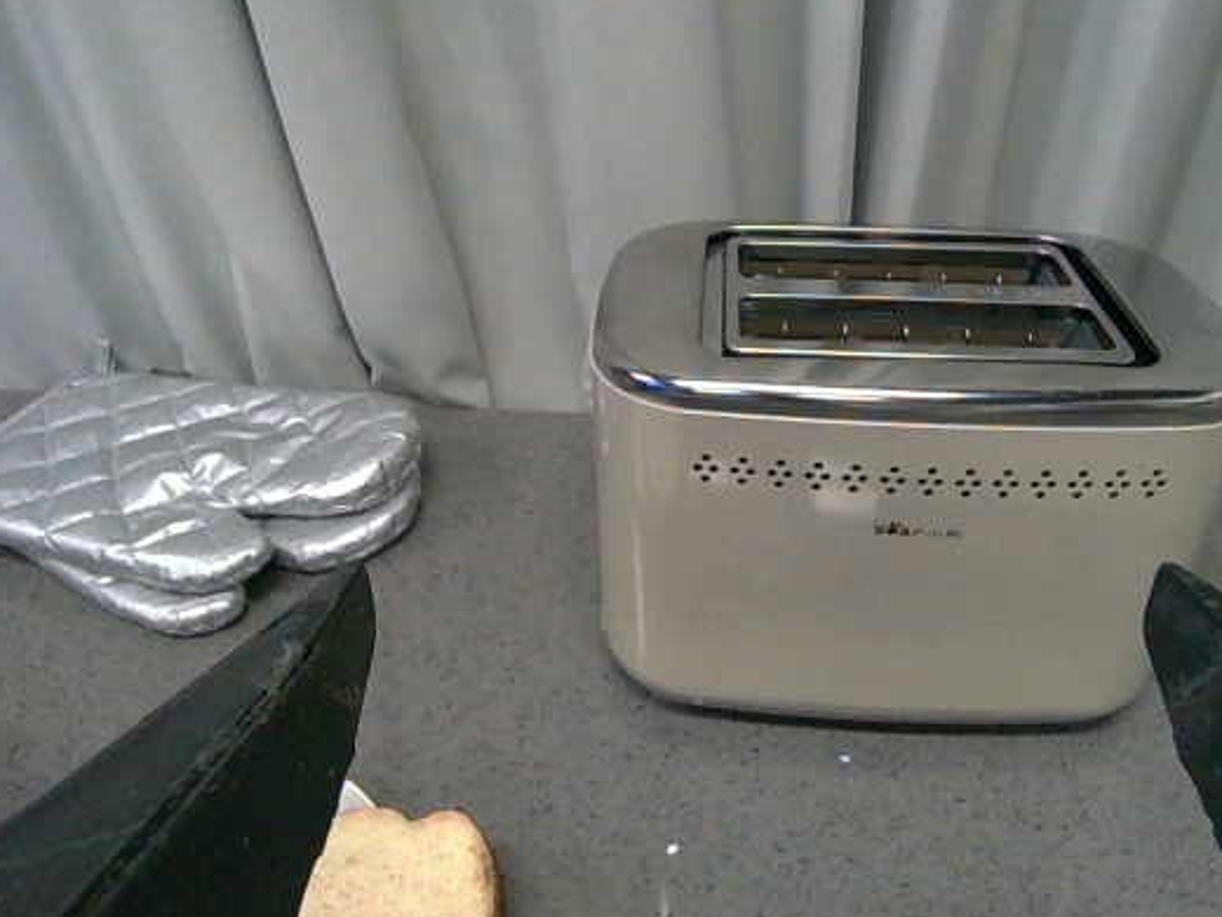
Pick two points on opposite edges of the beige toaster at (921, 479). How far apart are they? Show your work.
Actual size ≈ 22.3 cm
Edge pixels: (913, 720), (930, 232)
Size in pixels = √((930 − 913)² + (720 − 232)²) = 488 px
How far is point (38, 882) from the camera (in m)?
0.059
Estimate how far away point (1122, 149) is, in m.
0.527
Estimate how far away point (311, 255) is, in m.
0.576
